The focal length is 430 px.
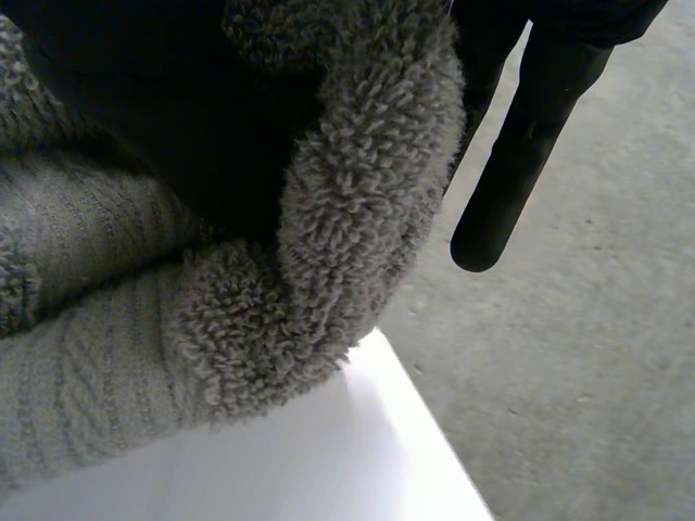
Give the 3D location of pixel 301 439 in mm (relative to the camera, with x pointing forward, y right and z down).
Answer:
(173, -17, 74)

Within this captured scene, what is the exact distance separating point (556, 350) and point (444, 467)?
0.47 m

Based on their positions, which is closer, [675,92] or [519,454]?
[675,92]

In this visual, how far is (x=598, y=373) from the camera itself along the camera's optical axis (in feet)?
2.01

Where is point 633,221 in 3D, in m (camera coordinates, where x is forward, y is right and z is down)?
(0.555, 0.379, -0.046)

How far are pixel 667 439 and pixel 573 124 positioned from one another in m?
0.53

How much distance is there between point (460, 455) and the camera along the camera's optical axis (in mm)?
617

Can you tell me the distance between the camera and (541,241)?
54.1cm

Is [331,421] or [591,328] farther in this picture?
[591,328]

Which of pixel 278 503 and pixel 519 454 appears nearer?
pixel 278 503

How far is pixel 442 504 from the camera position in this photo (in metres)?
0.17

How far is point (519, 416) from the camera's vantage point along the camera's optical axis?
24.08 inches

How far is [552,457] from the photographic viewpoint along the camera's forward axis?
644mm

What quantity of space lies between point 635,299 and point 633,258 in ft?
0.20

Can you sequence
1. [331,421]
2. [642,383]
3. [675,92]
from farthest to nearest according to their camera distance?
[642,383], [675,92], [331,421]

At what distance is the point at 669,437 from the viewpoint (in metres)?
0.67

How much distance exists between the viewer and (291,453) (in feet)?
0.54

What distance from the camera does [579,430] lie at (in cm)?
63.6

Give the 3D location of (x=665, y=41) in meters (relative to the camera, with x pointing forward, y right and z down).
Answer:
(0.498, 0.377, -0.253)

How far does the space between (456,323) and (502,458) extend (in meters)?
0.24

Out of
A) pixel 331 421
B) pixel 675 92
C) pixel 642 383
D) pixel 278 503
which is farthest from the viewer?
pixel 642 383

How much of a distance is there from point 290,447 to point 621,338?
603 mm

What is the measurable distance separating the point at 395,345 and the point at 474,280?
0.424ft
